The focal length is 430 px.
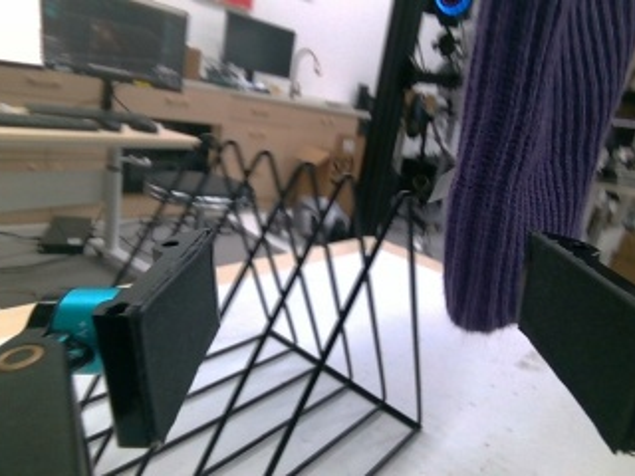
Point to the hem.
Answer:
(503, 296)

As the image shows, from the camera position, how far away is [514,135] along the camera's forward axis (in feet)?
0.535

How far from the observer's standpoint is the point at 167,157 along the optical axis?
263.6cm

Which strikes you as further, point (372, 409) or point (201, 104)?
point (201, 104)

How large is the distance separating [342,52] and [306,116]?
0.886 metres

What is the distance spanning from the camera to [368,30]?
3881 mm

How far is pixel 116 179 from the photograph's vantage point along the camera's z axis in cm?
186.7

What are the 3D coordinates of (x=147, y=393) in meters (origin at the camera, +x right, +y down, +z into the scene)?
(-0.027, 0.025, 0.070)

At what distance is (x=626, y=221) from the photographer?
10.208ft

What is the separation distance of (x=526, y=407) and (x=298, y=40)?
11.939 feet

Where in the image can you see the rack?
(324, 326)

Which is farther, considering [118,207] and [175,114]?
[175,114]

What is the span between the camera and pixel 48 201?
173.9 cm

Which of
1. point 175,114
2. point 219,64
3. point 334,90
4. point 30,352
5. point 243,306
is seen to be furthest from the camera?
point 334,90

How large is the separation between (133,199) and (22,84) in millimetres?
767

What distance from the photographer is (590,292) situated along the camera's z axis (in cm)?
7.9

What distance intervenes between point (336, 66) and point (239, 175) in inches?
58.77

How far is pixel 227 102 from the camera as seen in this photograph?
111.20 inches

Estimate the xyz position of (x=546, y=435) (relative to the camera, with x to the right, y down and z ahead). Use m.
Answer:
(0.176, 0.152, 0.324)
